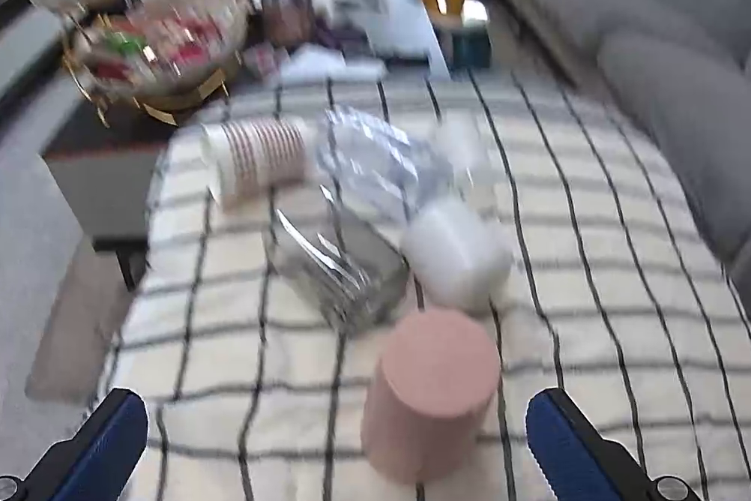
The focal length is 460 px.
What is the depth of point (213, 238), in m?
0.405
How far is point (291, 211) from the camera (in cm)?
42.1
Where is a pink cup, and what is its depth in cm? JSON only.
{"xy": [435, 380], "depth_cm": 21.4}
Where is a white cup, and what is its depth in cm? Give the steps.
Location: (460, 258)
Endpoints: (410, 224), (498, 288)
Apparent size = sqrt((498 - 410)^2 + (288 - 224)^2) = 109 px
Actual size ≈ 8.6 cm
Distance = focal length * actual size / apparent size = 460 * 8.6 / 109 = 36.3 cm
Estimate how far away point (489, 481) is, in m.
0.268
